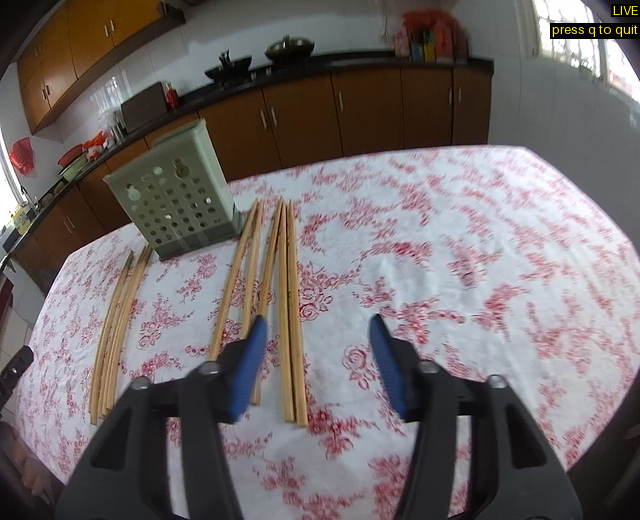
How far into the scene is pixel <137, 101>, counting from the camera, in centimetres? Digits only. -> 117.9
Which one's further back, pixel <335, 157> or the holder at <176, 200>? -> pixel <335, 157>
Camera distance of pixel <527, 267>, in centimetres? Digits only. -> 18.3
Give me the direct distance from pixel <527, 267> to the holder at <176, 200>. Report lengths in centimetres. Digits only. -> 38.2
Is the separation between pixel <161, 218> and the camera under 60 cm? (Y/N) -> Y
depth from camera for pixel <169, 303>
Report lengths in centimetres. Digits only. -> 22.9
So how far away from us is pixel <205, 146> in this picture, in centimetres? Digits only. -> 21.4
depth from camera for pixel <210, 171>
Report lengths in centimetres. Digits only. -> 22.6
